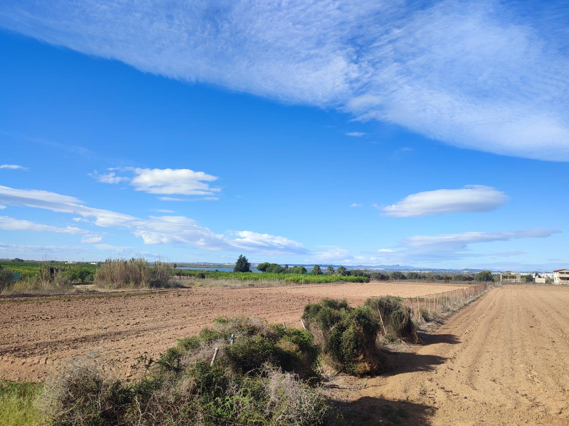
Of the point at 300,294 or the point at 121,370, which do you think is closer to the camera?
the point at 121,370

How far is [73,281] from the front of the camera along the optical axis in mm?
43271

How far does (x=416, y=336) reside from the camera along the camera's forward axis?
46.2ft

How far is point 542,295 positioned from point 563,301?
1143cm

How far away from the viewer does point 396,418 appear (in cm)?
685

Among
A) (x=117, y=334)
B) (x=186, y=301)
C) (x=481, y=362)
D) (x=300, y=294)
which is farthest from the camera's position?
(x=300, y=294)

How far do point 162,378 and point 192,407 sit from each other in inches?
28.2

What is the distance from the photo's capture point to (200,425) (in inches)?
177

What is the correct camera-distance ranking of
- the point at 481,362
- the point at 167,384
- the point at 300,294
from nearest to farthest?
the point at 167,384 < the point at 481,362 < the point at 300,294

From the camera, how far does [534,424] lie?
6721mm

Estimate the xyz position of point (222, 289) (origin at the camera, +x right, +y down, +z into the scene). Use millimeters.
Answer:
(-7248, 9062, 44251)

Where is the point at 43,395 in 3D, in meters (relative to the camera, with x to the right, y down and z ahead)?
(-3.07, 2.34, 4.82)

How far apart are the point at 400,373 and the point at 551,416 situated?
3509 mm

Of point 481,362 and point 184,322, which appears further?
point 184,322

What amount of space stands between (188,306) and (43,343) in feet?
40.6

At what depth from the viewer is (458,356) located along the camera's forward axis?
1202 cm

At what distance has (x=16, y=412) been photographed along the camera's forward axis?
5.41 m

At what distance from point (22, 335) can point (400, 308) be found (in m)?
13.7

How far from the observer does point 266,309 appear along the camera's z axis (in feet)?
81.4

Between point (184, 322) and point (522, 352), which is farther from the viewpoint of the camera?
point (184, 322)

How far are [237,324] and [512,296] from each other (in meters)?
48.1

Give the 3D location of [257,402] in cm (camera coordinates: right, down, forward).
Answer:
(-35, 246, 486)

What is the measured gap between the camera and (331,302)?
12203mm
